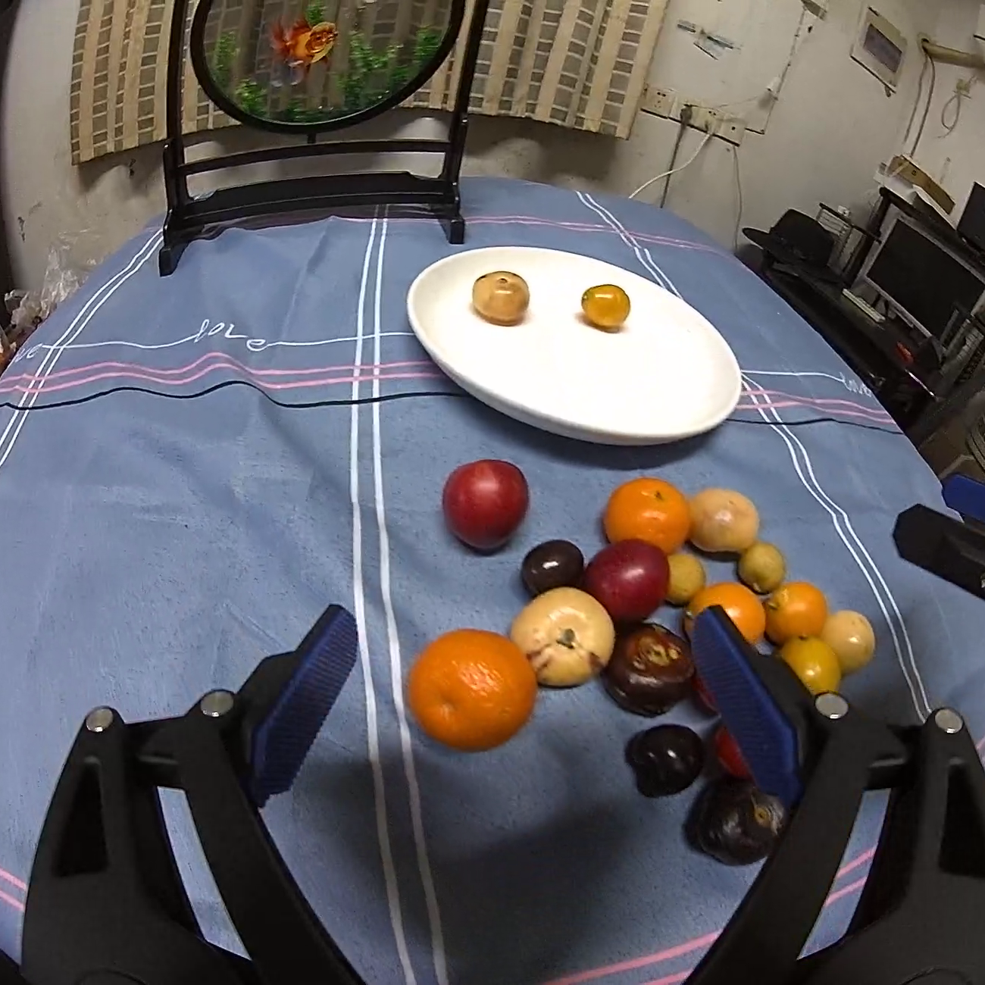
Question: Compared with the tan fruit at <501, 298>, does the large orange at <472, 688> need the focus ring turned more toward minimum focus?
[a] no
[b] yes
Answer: b

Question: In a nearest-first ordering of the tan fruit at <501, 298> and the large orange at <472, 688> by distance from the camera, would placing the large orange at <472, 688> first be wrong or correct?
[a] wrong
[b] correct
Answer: b

